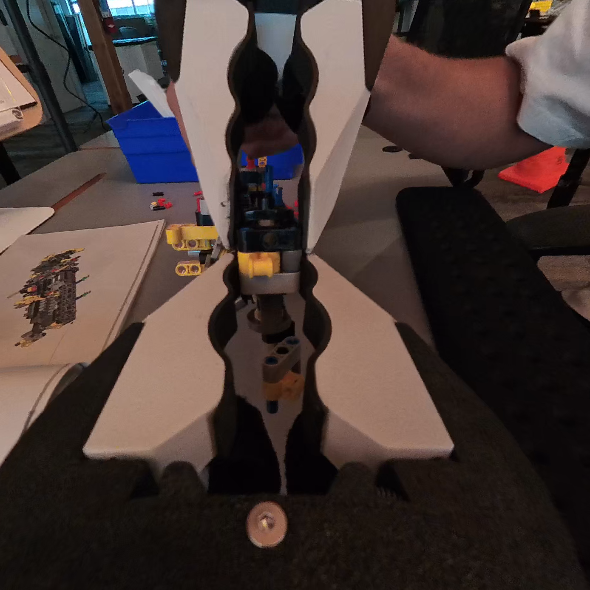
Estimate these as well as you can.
Operator: what depth is point (390, 473) at
Report lengths in centimetres. No need to be exact. Reply in plain English.
Robot: The distance between the lens and point (390, 473) is 6 centimetres.
Operator: Taking depth into account, what's the distance between the blue bin located at (149, 148) and point (10, 74) in centimetres? No need to be exact. Reply in plain English.
Robot: Point (10, 74) lies at a distance from the blue bin located at (149, 148) of about 18 centimetres.
Operator: Judging from the image, how far is point (557, 82) from point (252, 58) in centimetres? No need to be exact. Reply in plain English.
Robot: Point (557, 82) and point (252, 58) sit about 31 centimetres from each other.
